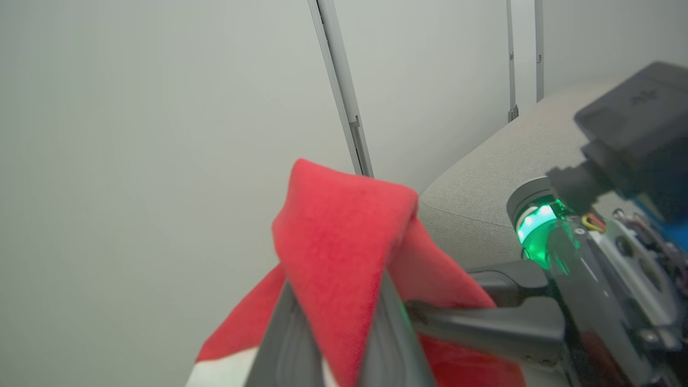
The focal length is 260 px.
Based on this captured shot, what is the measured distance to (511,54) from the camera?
1318mm

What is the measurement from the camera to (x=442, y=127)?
104.6cm

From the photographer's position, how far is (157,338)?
51.9 centimetres

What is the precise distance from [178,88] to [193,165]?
0.477ft

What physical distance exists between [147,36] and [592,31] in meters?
1.575

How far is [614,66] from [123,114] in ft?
5.507

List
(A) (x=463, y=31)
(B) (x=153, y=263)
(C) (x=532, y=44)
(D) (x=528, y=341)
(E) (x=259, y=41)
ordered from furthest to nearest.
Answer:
(C) (x=532, y=44), (A) (x=463, y=31), (E) (x=259, y=41), (B) (x=153, y=263), (D) (x=528, y=341)

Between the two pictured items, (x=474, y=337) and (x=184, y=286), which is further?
(x=184, y=286)

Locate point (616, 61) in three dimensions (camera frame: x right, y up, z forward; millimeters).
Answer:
(1136, 515, 1022)

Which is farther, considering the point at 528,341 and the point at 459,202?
the point at 459,202

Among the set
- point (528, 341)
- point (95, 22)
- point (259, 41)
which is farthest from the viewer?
point (259, 41)

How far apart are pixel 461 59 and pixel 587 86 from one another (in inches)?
17.50

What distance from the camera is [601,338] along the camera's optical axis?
8.3 centimetres

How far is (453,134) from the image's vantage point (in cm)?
110.5

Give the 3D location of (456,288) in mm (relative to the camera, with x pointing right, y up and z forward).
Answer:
(44, -40, 100)

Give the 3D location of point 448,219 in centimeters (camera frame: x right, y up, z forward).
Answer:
(20.3, -6.6, 50.7)

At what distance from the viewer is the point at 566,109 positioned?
736 millimetres

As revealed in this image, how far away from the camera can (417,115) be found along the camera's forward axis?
934mm

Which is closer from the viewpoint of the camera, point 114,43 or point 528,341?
point 528,341

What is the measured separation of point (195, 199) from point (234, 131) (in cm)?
16.2

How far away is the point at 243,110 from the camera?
1.845 ft

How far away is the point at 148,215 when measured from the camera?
482mm

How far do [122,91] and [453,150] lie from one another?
110.1 centimetres
